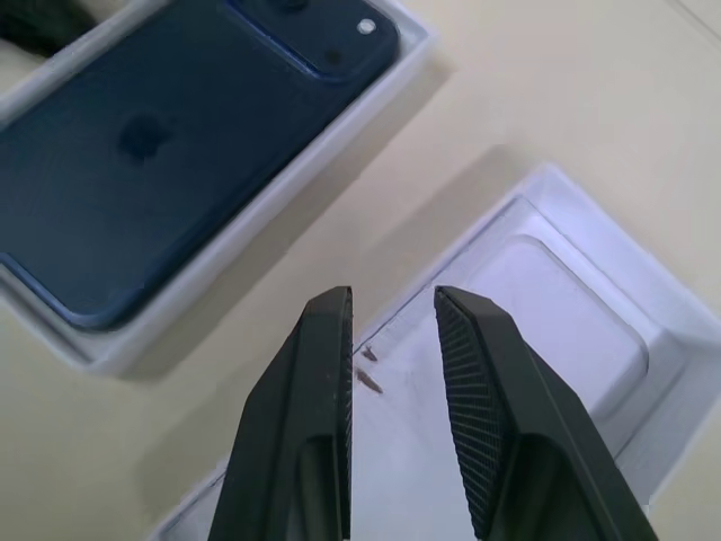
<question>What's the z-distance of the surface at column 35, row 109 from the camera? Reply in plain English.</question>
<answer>It's 0.148 meters away.</answer>
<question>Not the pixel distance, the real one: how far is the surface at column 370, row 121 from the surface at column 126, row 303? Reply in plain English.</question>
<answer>About 0.114 meters, straight-line.</answer>
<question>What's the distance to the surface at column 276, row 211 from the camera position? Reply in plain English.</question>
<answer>Roughly 0.166 meters from the viewpoint.</answer>
